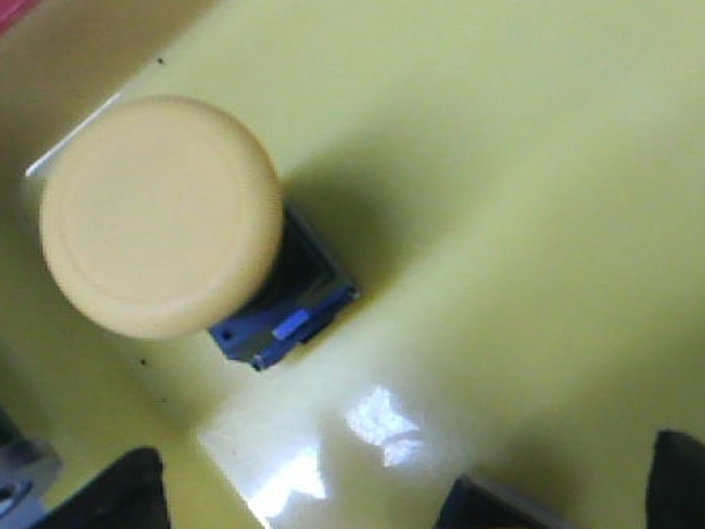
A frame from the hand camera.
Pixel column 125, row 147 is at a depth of 0.128 meters.
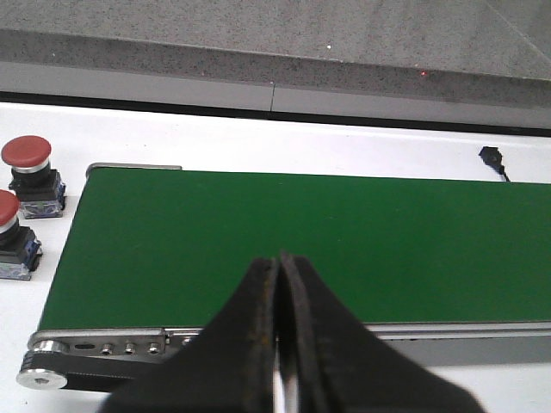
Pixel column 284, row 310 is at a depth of 0.106 meters.
